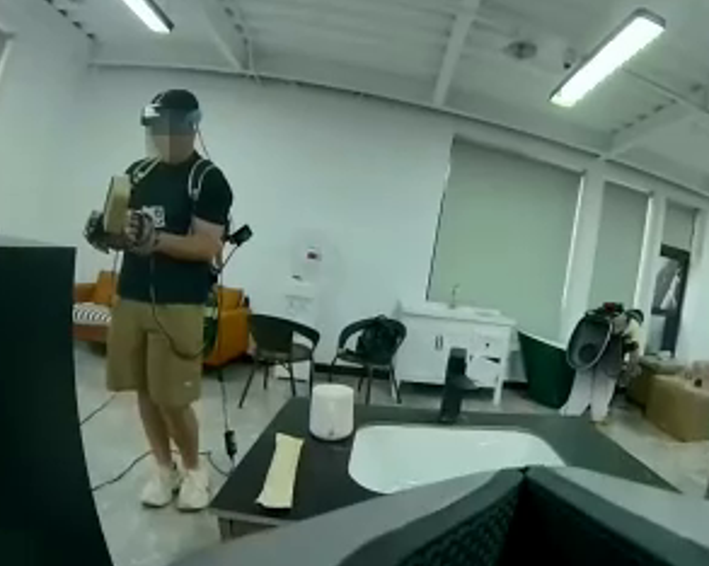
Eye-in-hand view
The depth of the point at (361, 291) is 3.6 metres.
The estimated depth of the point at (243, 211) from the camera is 3.6 metres.
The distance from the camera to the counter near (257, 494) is 0.5 metres.
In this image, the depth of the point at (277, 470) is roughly 0.6 metres.
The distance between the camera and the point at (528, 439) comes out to 0.8 metres.
